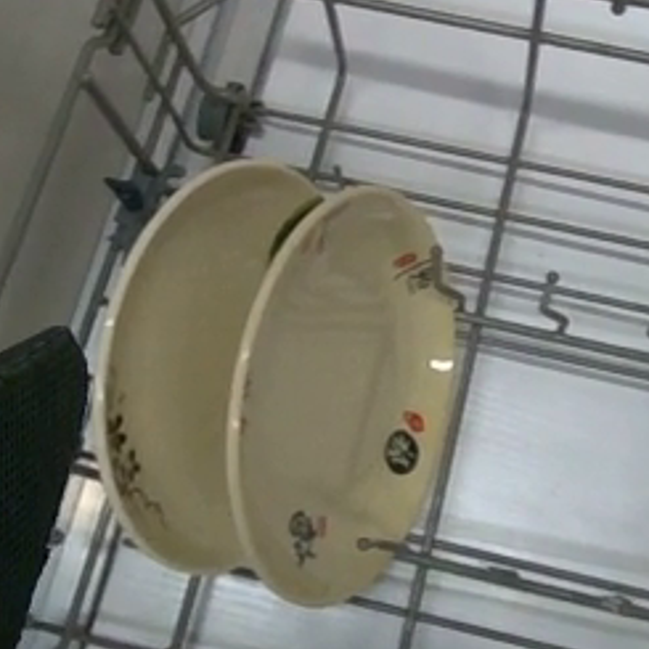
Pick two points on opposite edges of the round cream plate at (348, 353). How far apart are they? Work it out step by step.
Actual span ≈ 14.8 cm
Edges: (315, 606), (368, 188)
Apparent span = sqrt((368 - 315)^2 + (606 - 188)^2) = 421 px
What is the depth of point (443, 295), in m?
0.437
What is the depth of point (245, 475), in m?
0.325
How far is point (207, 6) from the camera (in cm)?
48.6
